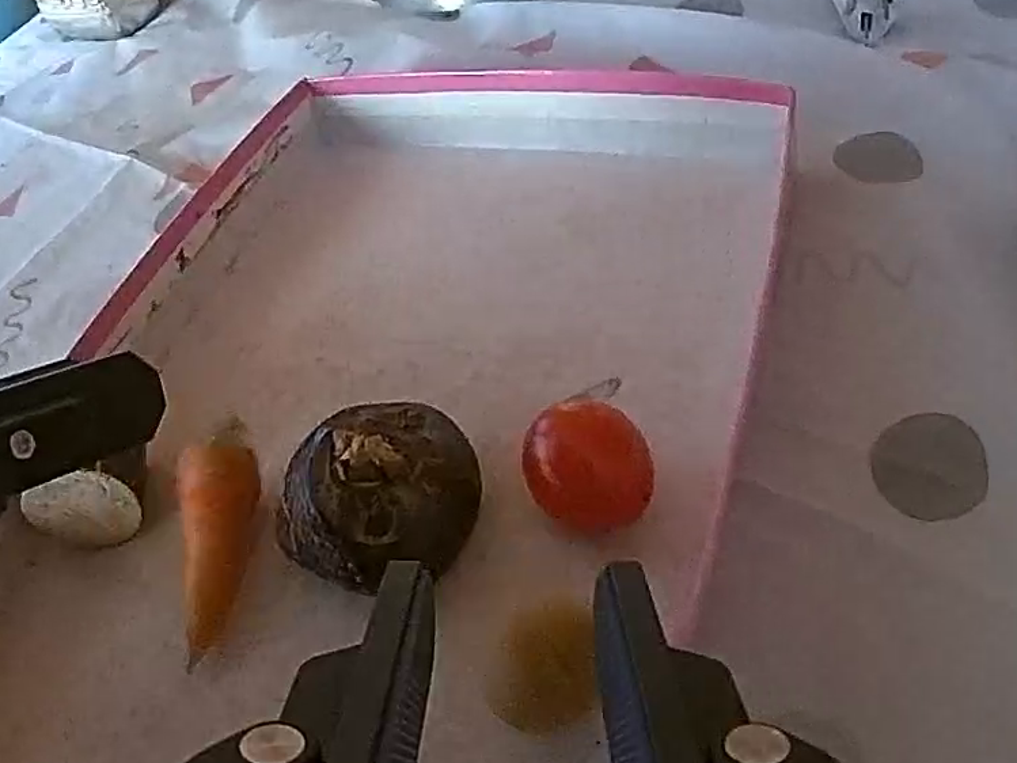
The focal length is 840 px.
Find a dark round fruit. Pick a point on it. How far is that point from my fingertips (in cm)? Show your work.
Where the fingertips would meet: pixel (518, 592), depth ~ 12.9 cm
Dark round fruit: pixel (382, 489), depth ~ 17.8 cm
Forward = object depth - fingertip depth = 17.8 - 12.9 = 4.9 cm
Right of the fingertips ~ -2.9 cm
Down from the fingertips ~ -0.9 cm
Distance = sqrt(forward**2 + right**2 + down**2) = sqrt(4.9**2 + (-2.9)**2 + (-0.9)**2) = 5.8 cm
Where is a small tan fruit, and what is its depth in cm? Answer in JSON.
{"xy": [545, 665], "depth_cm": 16.7}
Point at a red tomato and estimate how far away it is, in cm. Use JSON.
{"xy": [588, 464], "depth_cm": 17.4}
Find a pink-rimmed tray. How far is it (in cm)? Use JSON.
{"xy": [531, 88], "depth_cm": 27.4}
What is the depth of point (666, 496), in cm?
19.0
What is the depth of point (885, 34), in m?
0.307
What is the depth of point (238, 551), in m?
0.197
